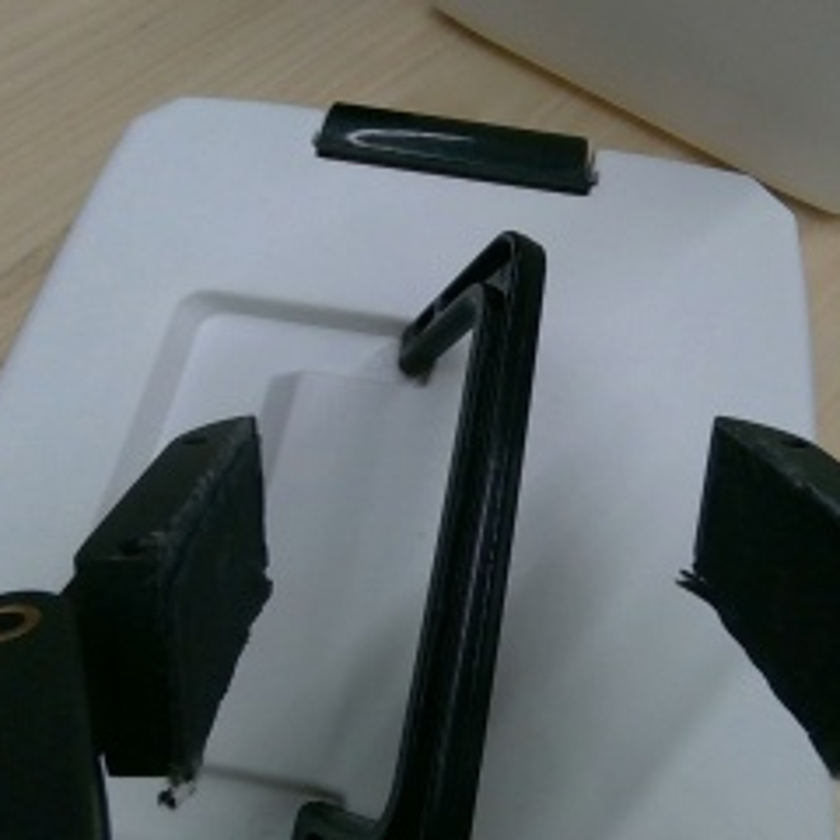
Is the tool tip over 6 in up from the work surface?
no
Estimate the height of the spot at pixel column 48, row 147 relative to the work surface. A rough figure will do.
approximately 0 in
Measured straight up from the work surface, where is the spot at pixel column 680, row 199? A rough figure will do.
approximately 1 in
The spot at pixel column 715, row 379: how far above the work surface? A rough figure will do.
approximately 1 in
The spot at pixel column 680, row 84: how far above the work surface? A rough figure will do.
approximately 1 in
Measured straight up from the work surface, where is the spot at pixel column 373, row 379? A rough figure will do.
approximately 1 in
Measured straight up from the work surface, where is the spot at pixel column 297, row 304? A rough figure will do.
approximately 1 in
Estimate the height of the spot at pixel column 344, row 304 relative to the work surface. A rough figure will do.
approximately 1 in
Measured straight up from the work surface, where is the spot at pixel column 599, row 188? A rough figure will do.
approximately 1 in
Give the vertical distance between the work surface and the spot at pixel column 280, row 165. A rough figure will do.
approximately 1 in
